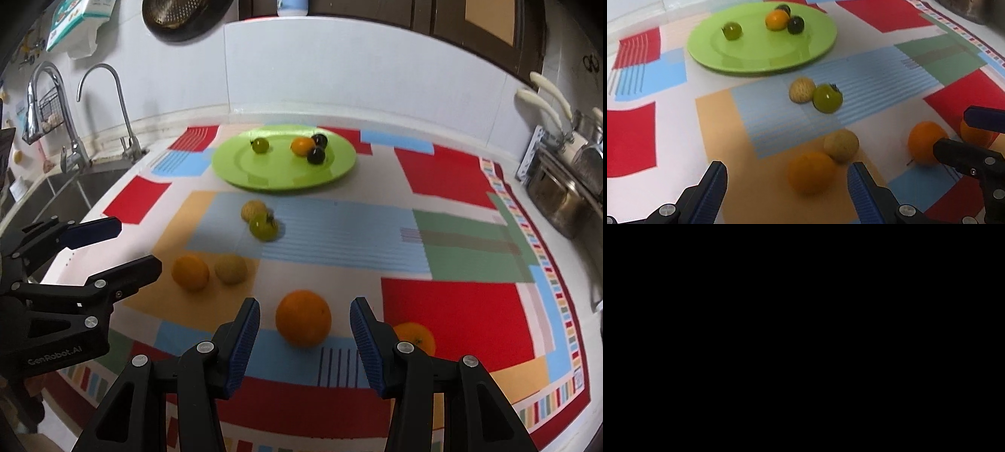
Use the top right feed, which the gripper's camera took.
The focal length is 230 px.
Q: Exceeds 10 mm in width: the green fruit seen at (827, 98)?
1: No
2: Yes
A: 2
Q: narrower than 60 mm, the tan ball seen at (802, 90)?
1: No
2: Yes
A: 2
Q: What's the distance from my viewpoint to the green plate seen at (816, 47)?
1: 1558 mm
2: 285 mm
3: 502 mm
4: 884 mm
A: 2
